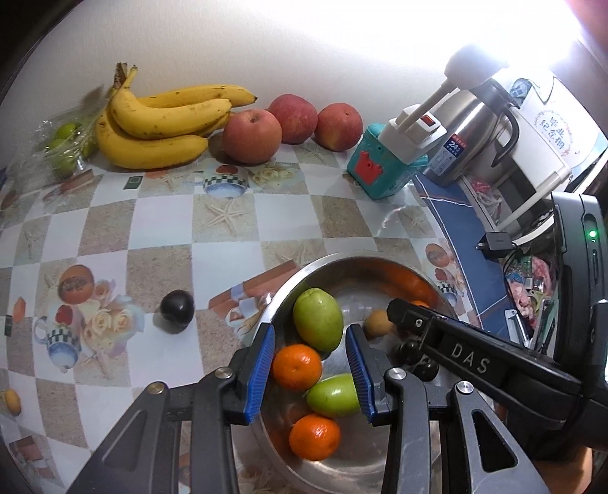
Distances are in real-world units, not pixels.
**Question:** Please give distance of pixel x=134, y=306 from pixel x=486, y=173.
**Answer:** ~37.4 inches

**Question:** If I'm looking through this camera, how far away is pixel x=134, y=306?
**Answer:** ~6.2 inches

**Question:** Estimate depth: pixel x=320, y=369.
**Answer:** ~6.4 inches

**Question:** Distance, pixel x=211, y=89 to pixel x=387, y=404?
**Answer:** ~13.6 inches

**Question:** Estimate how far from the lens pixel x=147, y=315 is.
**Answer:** ~6.3 inches

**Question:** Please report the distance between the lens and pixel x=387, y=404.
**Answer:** ~2.6 inches

